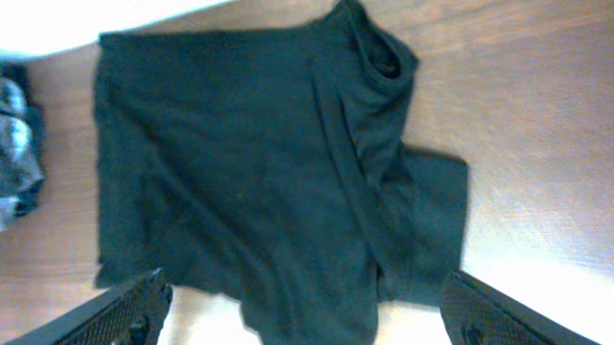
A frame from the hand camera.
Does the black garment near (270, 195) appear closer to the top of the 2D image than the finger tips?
yes

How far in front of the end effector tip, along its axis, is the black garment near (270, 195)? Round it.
0.31 meters

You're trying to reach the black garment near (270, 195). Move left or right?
left

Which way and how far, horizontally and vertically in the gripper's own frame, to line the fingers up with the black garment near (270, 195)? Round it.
left: 0.05 meters, down: 0.14 meters

